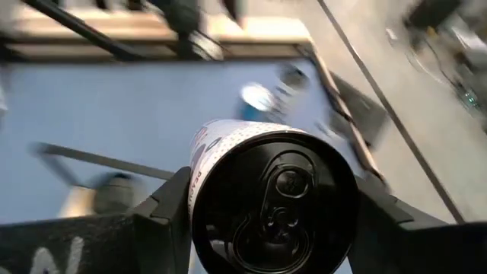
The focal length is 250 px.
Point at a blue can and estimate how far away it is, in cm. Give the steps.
Pixel: (256, 95)
Edge pixels: (242, 101), (273, 102)
Span in the image = sqrt((273 - 242)^2 + (102 - 101)^2) = 31 px
Physical span ≈ 5.8 cm
Distance from the camera = focal length * physical span / span in the image = 250 * 5.8 / 31 = 46.8 cm
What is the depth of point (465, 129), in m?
2.077
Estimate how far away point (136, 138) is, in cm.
50.0
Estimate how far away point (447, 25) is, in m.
2.709
